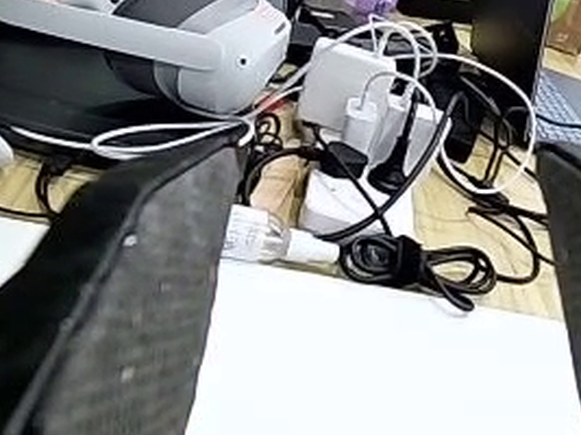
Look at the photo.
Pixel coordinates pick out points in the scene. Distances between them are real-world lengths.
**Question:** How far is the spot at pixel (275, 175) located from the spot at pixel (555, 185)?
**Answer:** roughly 47.3 cm

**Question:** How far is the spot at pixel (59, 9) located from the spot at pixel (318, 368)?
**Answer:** roughly 31.5 cm

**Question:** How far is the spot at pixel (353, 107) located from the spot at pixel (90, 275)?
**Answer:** roughly 51.3 cm

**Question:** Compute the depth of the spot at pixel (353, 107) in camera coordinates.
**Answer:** roughly 56.4 cm

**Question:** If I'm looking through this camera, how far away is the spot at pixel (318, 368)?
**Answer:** roughly 39.9 cm

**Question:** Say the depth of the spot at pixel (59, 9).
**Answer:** roughly 49.5 cm

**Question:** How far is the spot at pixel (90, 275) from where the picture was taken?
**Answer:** roughly 6.6 cm

